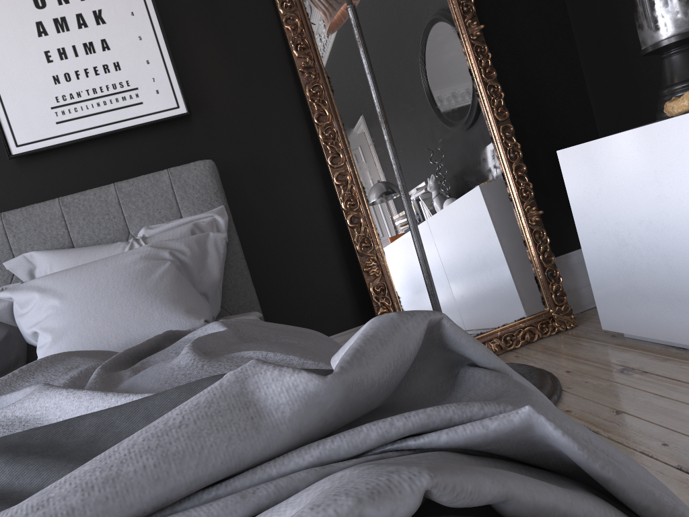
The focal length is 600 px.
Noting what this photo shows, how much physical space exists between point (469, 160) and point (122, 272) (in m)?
1.76

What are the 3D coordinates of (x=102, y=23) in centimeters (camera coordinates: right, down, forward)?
(-106, -108, 262)

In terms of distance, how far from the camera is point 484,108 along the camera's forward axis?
9.84 feet

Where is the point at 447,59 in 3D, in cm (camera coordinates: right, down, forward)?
(52, -105, 298)

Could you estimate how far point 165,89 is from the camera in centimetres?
269

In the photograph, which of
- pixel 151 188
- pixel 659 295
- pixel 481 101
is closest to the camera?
pixel 659 295

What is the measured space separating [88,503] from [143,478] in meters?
0.04

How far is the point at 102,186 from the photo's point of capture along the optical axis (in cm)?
268

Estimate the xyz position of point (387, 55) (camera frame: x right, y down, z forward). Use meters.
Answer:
(0.21, -1.05, 2.91)

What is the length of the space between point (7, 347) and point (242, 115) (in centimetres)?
142

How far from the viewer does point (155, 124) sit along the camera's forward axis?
107 inches

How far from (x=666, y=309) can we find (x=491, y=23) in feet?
5.69

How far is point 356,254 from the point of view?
2.82 m

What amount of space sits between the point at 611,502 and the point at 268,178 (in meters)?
2.45

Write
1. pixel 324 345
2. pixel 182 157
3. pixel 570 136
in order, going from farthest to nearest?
pixel 570 136 > pixel 182 157 > pixel 324 345

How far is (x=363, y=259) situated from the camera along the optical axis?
111 inches

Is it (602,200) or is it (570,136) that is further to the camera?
(570,136)

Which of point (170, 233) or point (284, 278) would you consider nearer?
point (170, 233)

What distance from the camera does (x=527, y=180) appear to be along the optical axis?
119 inches

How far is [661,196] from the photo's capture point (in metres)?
2.15

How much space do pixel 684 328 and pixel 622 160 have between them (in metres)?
0.68

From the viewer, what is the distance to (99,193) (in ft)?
8.33
